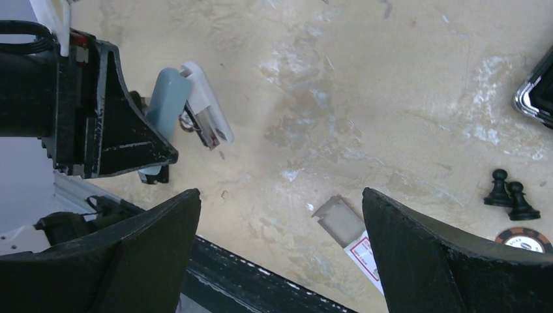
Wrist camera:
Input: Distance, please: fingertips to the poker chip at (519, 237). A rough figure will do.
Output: 24cm from the fingertips.
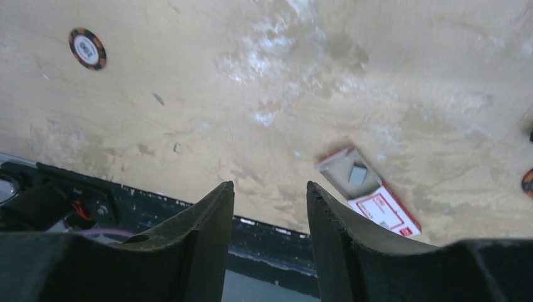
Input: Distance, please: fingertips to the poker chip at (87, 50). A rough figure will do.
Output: 25cm from the fingertips.
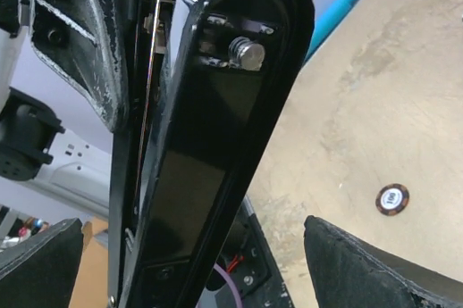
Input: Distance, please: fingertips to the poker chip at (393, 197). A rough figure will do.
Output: 39cm from the fingertips.
